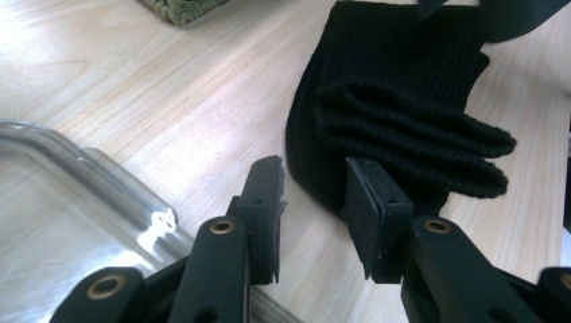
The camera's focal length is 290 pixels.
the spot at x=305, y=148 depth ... 113 millimeters
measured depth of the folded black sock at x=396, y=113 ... 96 millimeters
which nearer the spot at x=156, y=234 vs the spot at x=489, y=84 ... The spot at x=156, y=234
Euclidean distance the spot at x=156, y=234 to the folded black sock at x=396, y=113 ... 92 millimeters
